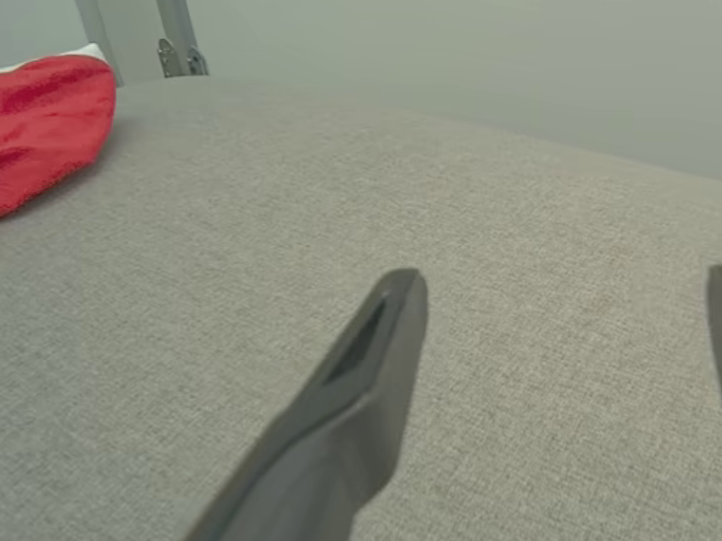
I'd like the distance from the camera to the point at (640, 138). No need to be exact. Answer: ~71 cm
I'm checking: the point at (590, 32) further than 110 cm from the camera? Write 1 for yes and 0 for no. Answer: 0
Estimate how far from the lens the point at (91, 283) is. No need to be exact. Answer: ~37 cm
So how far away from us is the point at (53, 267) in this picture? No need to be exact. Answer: ~39 cm
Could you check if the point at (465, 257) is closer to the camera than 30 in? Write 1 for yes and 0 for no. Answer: 1
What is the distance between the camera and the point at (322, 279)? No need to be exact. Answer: ~34 cm
